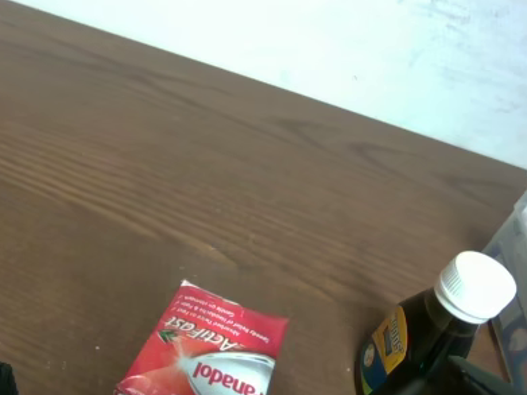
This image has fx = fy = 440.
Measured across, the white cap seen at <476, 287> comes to 0.031 metres.
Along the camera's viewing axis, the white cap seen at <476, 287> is 0.203 metres out.
